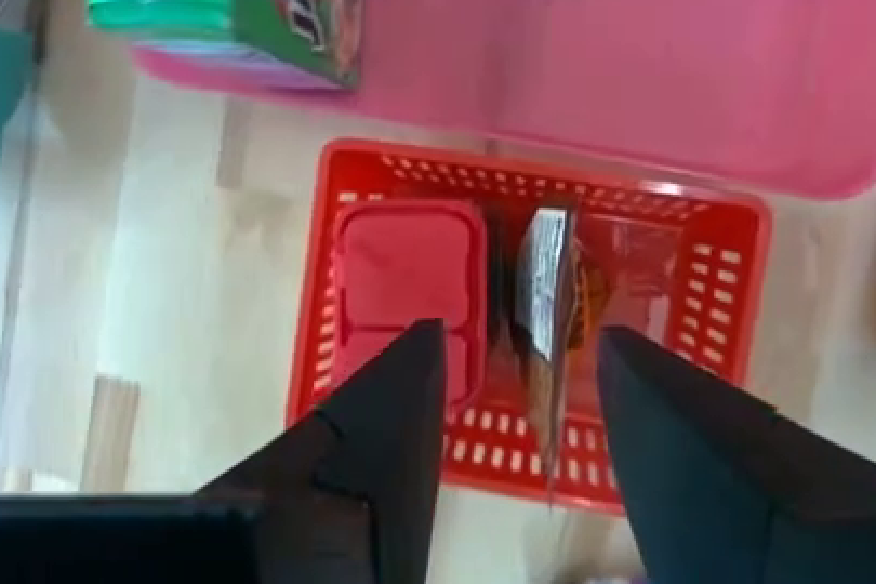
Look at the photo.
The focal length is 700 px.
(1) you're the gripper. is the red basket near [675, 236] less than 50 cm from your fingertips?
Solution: Yep.
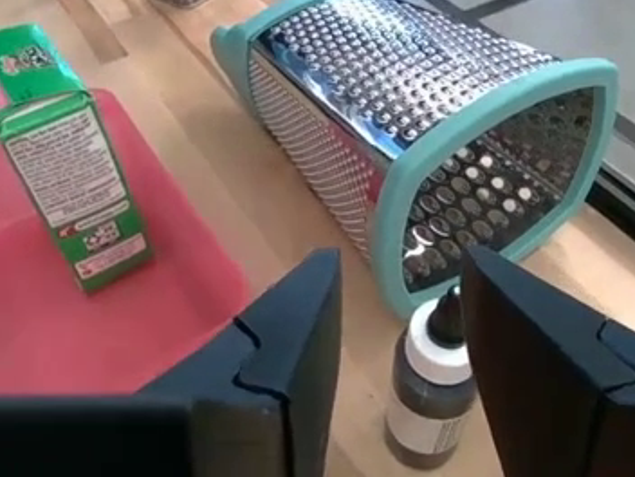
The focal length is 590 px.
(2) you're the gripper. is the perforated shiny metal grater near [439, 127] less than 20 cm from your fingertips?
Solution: Yep.
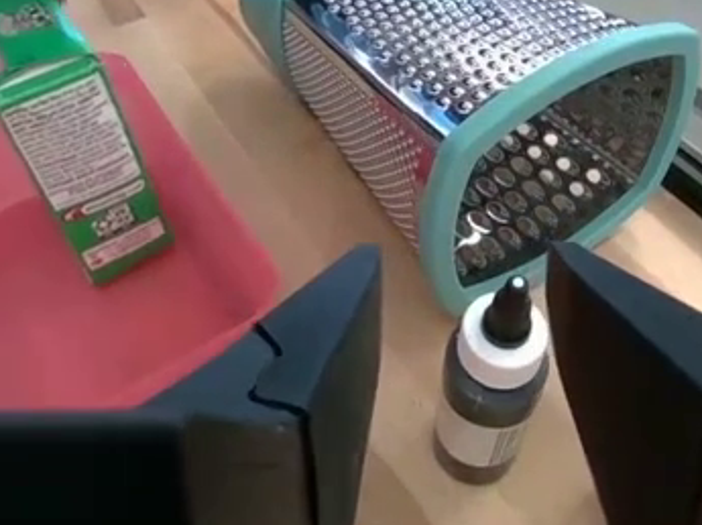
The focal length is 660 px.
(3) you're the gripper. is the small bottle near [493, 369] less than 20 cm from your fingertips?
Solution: Yep.
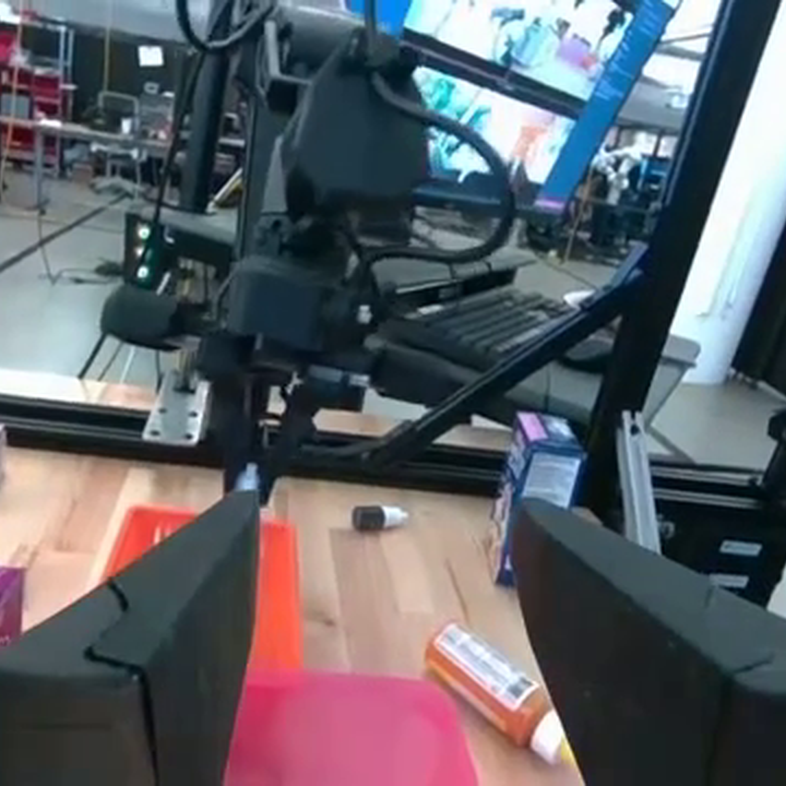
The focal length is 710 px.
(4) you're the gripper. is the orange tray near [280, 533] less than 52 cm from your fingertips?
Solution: Yep.
